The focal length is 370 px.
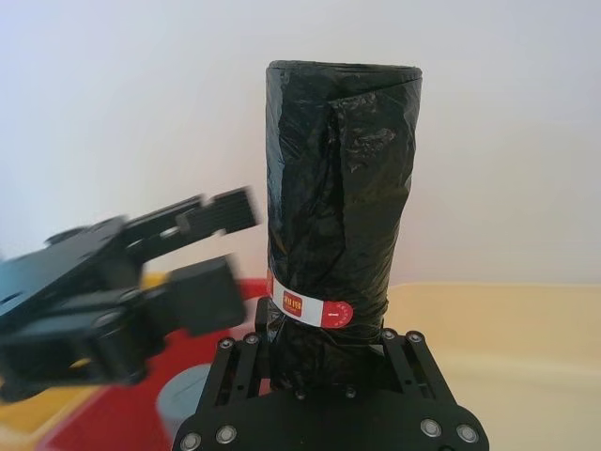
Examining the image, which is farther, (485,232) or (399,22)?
(485,232)

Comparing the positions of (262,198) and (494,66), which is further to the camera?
(262,198)

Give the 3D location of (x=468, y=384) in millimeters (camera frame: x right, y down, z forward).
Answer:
(147, 141, 324)

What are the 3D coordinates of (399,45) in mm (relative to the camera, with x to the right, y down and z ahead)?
(95, -173, 355)

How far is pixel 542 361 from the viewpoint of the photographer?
1.079ft

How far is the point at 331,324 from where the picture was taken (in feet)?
0.382

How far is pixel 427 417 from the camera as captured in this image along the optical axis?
101mm

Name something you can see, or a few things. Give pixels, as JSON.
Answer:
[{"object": "garbage bag", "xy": [343, 188]}, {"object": "red-and-white label band", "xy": [310, 308]}]

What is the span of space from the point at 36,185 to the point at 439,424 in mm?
720

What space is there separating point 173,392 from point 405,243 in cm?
28.3

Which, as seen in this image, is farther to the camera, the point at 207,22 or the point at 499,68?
the point at 207,22

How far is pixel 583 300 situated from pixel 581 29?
0.225 meters

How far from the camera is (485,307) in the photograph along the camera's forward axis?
33.6cm

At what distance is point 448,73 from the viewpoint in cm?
34.8

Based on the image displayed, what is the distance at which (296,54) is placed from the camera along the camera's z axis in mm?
392

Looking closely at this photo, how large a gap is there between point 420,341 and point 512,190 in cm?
28.4

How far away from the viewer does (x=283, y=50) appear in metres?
0.396

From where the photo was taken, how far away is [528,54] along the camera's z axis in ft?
1.055
